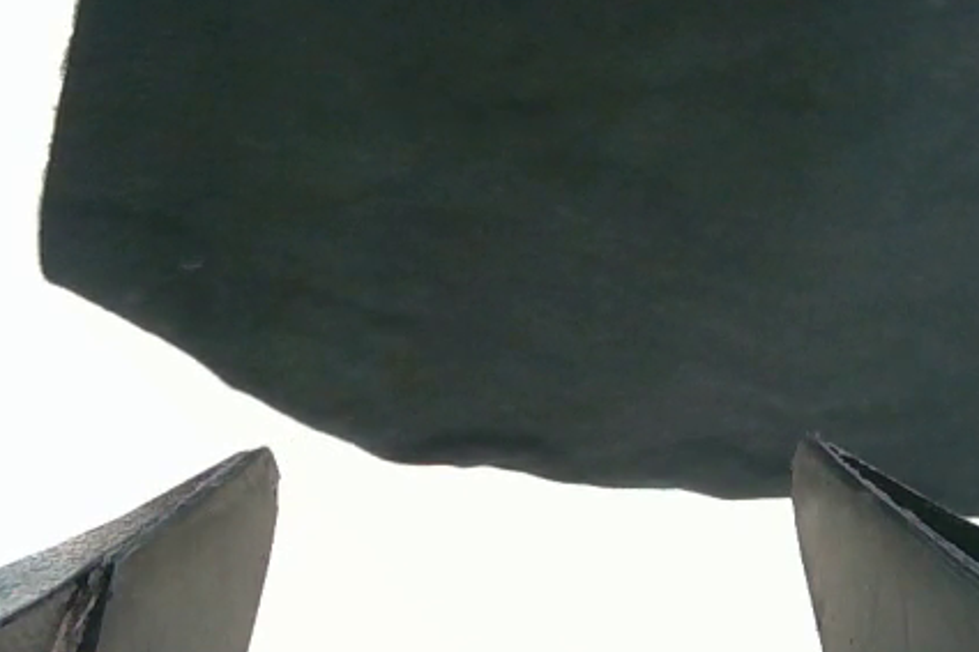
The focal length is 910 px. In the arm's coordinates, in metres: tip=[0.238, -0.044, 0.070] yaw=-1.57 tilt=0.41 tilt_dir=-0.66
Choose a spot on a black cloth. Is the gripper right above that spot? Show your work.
Black cloth: at (606, 141)
Going straight down, the gripper lands at: (459, 293)
Gap right in the picture ≈ 0.033 m
Gap up in the picture ≈ 0.032 m
Picture right, in the arm's axes = (cos(yaw), sin(yaw)) = (cos(-1.57), sin(-1.57)) = (0.001, -1.000)
Picture up, in the arm's axes = (-sin(yaw), cos(yaw)) = (1.000, 0.001)
Move = gap right · picture right + gap up · picture up = 0.033 · (0.001, -1.000) + 0.032 · (1.000, 0.001) = (0.032, -0.033) m
Target = tip + move = (0.238, -0.044) + (0.032, -0.033) = (0.270, -0.077) m
Length of the move = √(0.032² + (-0.033)²) = 0.046 m
Lined up (within 0.02 m)? 0.046 ≥ 0.02, so no
